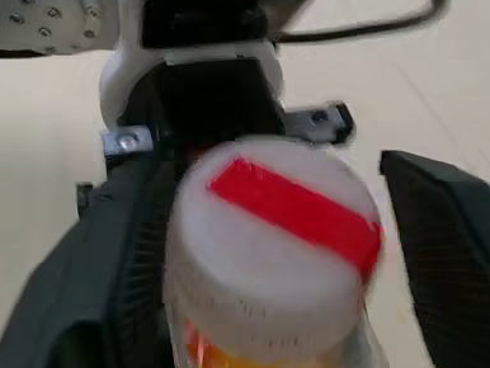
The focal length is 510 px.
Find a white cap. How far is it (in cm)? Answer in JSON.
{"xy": [267, 292], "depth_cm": 7.8}
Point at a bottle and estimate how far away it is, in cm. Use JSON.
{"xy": [276, 229], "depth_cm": 8.5}
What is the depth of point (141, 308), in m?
0.07
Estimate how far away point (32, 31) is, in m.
0.22
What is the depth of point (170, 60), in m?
0.14
